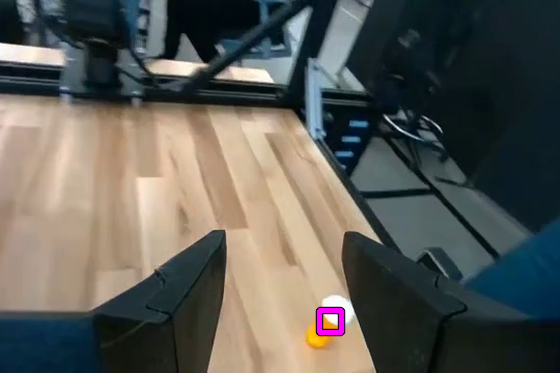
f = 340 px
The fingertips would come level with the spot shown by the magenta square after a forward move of 14.6 cm.
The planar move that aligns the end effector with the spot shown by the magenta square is 5.2 cm to the right and 16.0 cm down.
